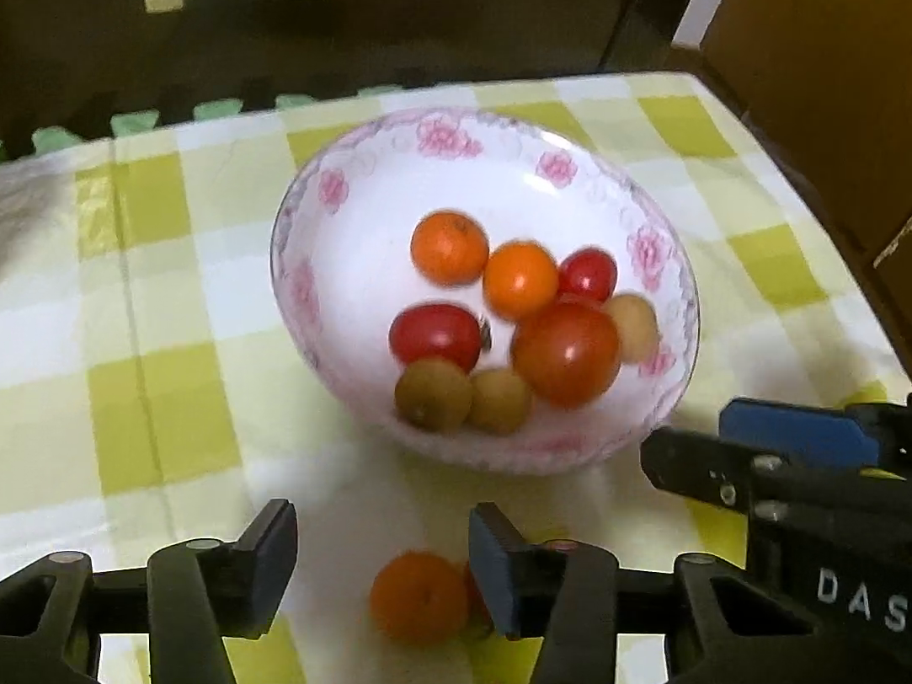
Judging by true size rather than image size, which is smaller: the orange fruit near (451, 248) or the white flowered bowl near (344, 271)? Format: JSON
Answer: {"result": "orange fruit"}
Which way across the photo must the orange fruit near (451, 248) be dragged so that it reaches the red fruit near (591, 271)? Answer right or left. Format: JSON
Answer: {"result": "right"}
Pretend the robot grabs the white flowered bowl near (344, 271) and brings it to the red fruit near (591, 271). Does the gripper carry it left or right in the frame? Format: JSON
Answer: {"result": "right"}
